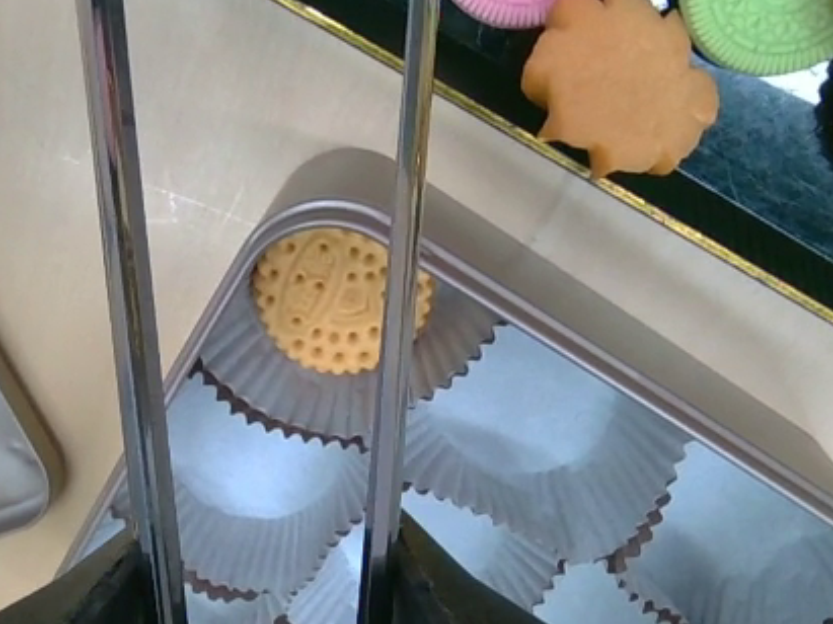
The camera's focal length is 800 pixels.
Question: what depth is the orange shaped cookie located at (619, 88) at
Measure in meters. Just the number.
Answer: 0.168

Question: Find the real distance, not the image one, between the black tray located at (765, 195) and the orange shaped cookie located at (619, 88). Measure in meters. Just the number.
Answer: 0.055

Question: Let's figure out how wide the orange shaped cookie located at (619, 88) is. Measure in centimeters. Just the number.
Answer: 4.0

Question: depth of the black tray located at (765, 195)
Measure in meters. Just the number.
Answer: 0.193

